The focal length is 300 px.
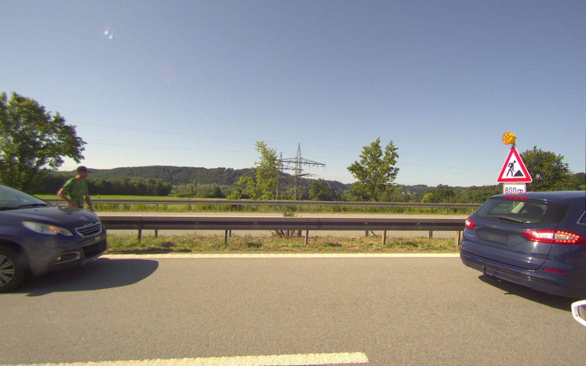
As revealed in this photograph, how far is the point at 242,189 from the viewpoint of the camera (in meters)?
24.8

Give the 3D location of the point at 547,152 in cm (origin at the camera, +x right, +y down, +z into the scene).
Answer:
(2796, -350, 3332)

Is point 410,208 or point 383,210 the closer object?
point 383,210

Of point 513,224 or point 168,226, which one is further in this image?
point 168,226

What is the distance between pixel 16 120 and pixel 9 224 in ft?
82.5

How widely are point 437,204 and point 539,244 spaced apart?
19.1 m

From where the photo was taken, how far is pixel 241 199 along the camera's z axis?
786 inches

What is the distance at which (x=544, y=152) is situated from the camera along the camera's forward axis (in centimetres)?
3338

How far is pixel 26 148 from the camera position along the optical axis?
22836mm

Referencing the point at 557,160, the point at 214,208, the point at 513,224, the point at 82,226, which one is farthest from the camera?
the point at 557,160

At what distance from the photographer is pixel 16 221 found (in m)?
4.00

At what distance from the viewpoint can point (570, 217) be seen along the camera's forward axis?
149 inches

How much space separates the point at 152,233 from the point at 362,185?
23.5 m

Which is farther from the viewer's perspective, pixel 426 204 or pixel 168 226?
pixel 426 204

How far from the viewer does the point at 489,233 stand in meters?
4.39

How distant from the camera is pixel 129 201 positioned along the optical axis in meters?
19.2

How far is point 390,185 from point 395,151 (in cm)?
398

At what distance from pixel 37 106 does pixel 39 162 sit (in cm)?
426

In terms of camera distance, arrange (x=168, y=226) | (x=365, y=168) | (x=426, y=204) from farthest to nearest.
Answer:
(x=365, y=168) → (x=426, y=204) → (x=168, y=226)

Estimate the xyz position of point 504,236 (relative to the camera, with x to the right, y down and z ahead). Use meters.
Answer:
(2.87, 0.67, 4.12)

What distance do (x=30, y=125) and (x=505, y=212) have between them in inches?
1160

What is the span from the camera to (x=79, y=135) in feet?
80.0

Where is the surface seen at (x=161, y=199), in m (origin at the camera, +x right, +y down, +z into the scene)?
(-8.66, 0.86, 19.49)
